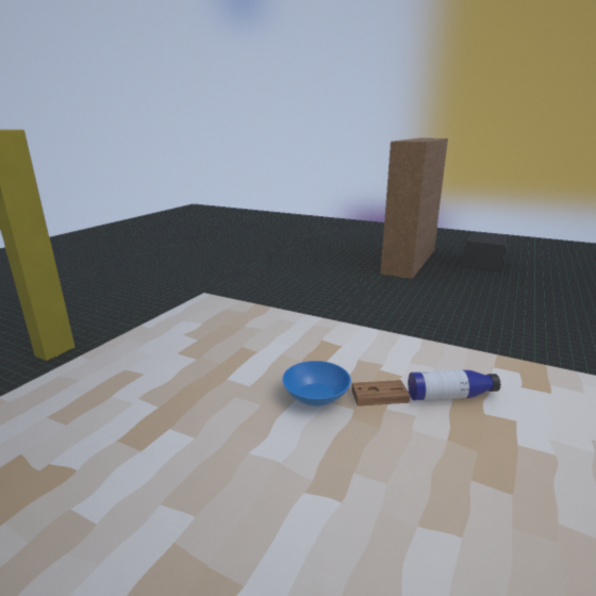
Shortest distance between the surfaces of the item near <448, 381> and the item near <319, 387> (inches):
4.0in
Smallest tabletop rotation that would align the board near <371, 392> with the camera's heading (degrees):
85 degrees
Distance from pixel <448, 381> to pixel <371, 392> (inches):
5.0in
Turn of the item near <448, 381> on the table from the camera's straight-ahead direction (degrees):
86 degrees
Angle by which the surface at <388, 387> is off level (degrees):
2 degrees
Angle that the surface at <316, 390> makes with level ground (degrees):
0 degrees
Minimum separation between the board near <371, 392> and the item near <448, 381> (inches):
0.3in
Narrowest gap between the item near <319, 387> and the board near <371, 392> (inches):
0.5in
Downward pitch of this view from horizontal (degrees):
22 degrees
